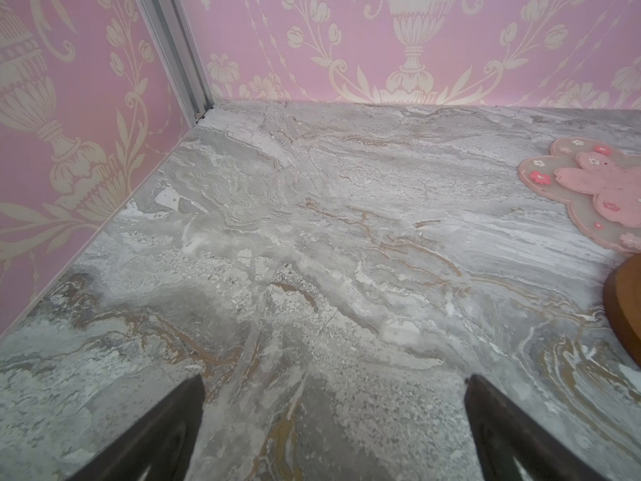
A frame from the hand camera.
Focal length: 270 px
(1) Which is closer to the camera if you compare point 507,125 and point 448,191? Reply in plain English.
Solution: Between point 507,125 and point 448,191, the one more in the foreground is point 448,191.
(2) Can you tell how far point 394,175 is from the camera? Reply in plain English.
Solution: Point 394,175 is at a depth of 26.1 centimetres.
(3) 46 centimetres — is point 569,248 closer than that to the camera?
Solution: yes
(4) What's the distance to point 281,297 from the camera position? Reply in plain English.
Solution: The distance between the camera and point 281,297 comes out to 18.5 centimetres.
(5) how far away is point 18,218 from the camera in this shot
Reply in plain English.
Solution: The depth at point 18,218 is 24.4 centimetres.
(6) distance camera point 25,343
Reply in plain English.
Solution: From where the picture was taken, point 25,343 is about 18.1 centimetres away.
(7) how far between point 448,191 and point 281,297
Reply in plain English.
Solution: Straight-line distance, point 448,191 to point 281,297: 17.3 centimetres.
